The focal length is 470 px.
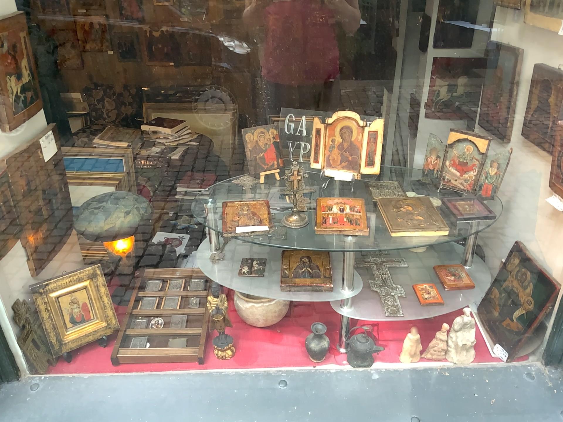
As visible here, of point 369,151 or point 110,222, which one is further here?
point 110,222

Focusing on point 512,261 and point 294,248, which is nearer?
point 294,248

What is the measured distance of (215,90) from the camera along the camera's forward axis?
933mm

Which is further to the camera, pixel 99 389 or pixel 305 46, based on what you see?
pixel 99 389

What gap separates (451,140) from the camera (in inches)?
52.1

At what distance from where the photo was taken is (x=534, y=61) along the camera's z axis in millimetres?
1293

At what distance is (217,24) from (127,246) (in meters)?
0.81

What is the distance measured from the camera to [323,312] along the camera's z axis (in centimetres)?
154

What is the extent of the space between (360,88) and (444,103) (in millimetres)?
177

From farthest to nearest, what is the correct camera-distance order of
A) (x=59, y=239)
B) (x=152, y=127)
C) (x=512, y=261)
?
(x=59, y=239)
(x=512, y=261)
(x=152, y=127)

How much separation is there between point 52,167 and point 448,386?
4.14 feet

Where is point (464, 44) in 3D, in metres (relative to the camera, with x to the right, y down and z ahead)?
(0.36, -0.32, 0.90)

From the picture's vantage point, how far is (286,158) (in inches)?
40.6

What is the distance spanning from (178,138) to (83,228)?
64cm

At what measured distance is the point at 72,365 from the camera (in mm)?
1323

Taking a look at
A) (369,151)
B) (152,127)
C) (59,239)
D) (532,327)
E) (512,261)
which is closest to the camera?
(152,127)

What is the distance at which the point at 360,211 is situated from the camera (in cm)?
127

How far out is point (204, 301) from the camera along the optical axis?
1.56m

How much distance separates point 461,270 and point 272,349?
2.03 ft

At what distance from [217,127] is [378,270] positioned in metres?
0.76

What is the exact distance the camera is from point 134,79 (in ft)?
3.03

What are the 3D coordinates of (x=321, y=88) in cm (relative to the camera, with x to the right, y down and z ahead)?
(9, -25, 93)

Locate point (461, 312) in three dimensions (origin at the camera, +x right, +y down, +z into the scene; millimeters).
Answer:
(533, 290, 1348)
